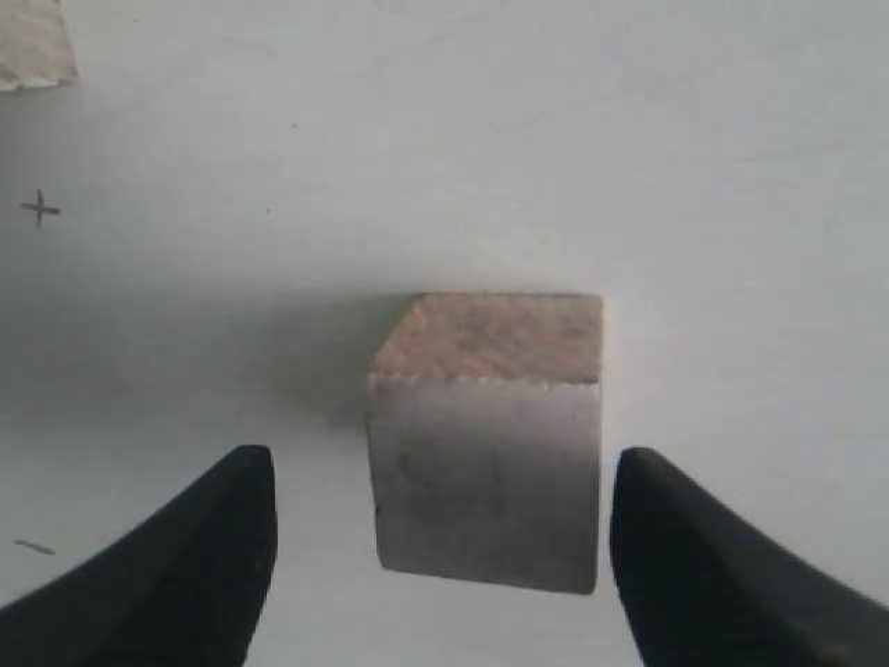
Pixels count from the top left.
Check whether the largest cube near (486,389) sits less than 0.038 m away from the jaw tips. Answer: Yep.
